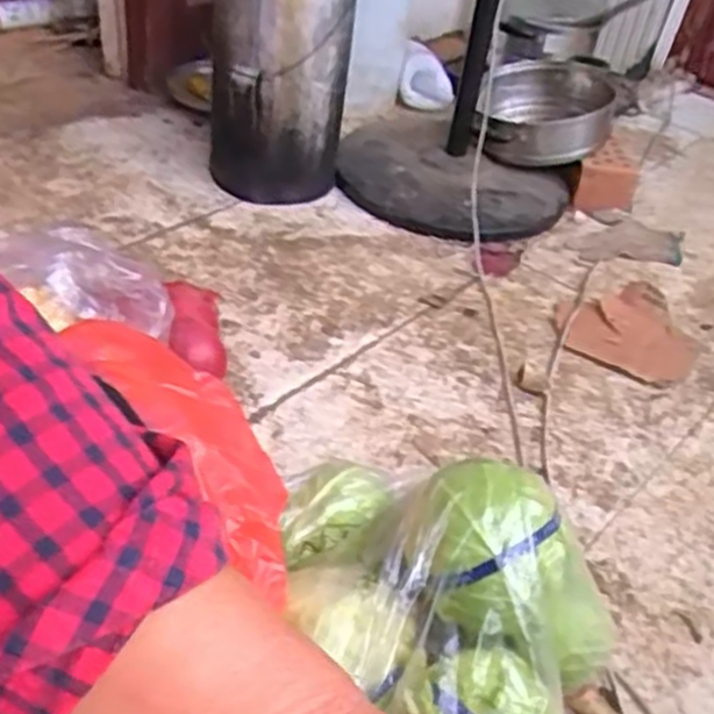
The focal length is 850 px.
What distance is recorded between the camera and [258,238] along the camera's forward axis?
129.5 cm

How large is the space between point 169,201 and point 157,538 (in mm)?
1167

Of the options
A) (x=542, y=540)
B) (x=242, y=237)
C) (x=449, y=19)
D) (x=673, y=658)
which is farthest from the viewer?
(x=449, y=19)

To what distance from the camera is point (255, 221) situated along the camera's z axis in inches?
52.39

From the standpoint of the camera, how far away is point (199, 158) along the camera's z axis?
1.43 meters

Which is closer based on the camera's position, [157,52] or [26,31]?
[157,52]

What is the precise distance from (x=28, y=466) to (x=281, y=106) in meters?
1.10

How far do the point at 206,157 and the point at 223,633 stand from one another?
1294 mm

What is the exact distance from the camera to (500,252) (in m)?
1.34

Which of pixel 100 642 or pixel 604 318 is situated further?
pixel 604 318

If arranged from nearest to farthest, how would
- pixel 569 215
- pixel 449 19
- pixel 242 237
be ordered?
pixel 242 237, pixel 569 215, pixel 449 19

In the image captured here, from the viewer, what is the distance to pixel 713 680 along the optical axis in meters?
0.80

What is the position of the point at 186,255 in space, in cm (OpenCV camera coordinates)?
(-24.6, -14.5, 123.7)

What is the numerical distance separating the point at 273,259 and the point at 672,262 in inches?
24.97

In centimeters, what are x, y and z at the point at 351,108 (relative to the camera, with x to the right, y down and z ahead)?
(-1.0, -45.0, 158.0)

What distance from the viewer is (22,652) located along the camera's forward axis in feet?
0.71

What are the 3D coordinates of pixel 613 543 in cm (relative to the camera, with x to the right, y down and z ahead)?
(28.1, 20.5, 92.6)

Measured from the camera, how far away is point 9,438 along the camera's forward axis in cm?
23.7

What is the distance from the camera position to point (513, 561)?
653 mm

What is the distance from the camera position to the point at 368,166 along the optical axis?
141.0 cm

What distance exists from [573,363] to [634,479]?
8.00 inches

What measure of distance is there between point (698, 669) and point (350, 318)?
61.5cm

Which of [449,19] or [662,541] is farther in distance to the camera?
[449,19]
